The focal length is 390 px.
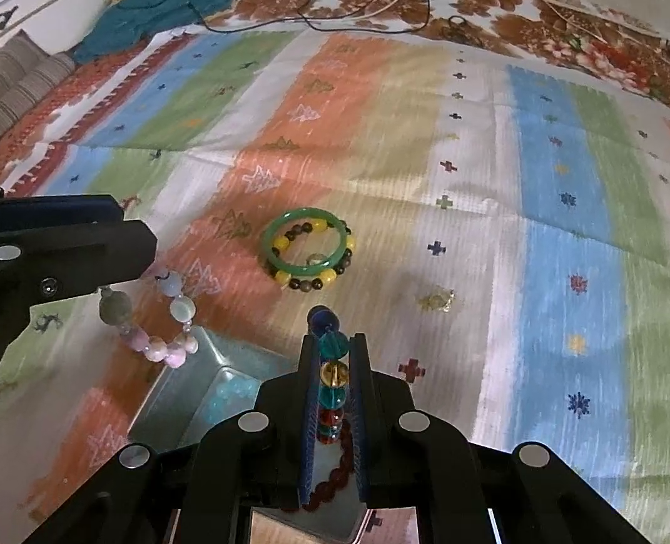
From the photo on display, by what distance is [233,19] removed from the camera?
70.0 centimetres

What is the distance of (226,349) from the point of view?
244 mm

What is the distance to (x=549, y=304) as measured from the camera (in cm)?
29.9

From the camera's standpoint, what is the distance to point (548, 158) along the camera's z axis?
407 mm

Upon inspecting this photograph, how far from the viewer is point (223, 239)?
350mm

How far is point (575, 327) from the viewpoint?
28.6 centimetres

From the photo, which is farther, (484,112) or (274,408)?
(484,112)

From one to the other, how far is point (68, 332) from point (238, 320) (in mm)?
167

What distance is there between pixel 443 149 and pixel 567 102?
0.933 ft

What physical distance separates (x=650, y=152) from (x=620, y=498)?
0.502 meters

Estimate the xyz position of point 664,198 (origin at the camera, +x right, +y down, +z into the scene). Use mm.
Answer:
(442, -94, 370)

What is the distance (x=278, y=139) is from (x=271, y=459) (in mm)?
417

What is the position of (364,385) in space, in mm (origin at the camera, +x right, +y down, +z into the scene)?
(7, 29, 95)

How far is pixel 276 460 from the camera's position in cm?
7.3

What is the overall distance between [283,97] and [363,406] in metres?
0.489

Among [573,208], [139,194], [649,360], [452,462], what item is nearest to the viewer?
[452,462]

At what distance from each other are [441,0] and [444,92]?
401mm

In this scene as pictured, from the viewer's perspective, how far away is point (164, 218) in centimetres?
36.6

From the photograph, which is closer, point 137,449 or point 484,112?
point 137,449

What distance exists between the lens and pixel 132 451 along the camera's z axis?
0.066 meters

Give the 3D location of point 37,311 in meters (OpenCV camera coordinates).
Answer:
(-0.298, 0.043, 0.301)

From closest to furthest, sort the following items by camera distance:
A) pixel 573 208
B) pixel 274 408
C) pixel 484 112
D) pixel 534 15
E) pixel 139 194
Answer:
pixel 274 408 → pixel 573 208 → pixel 139 194 → pixel 484 112 → pixel 534 15

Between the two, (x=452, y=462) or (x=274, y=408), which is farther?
(x=274, y=408)
